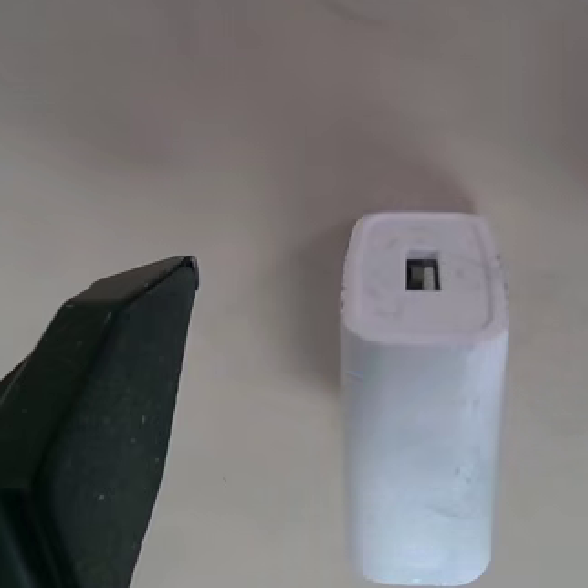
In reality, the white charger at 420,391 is 2.2 cm wide.
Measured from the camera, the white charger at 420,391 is 9.5 cm away.
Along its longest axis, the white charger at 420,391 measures 5.8 cm.
